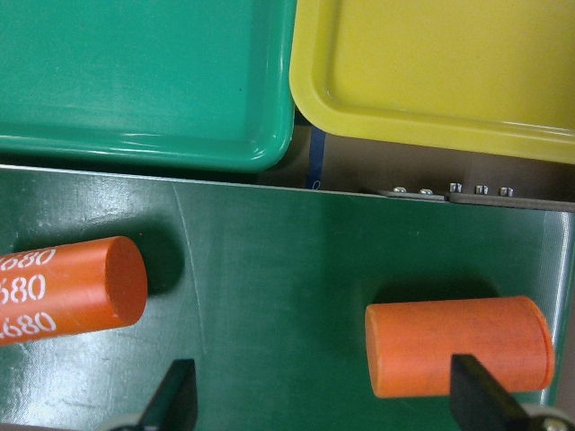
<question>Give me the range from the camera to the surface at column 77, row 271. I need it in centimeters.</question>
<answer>The camera is 19.5 centimeters from the surface at column 77, row 271.</answer>
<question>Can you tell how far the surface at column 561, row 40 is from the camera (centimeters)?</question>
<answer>I'd say 27.8 centimeters.</answer>
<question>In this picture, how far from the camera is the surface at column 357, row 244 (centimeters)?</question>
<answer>I'd estimate 22.7 centimeters.</answer>
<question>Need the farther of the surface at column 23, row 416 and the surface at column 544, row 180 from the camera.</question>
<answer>The surface at column 544, row 180 lies farther out.</answer>
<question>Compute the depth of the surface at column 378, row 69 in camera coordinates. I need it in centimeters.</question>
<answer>28.2 centimeters, roughly.</answer>
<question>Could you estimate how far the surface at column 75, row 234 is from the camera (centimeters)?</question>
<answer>I'd estimate 22.9 centimeters.</answer>
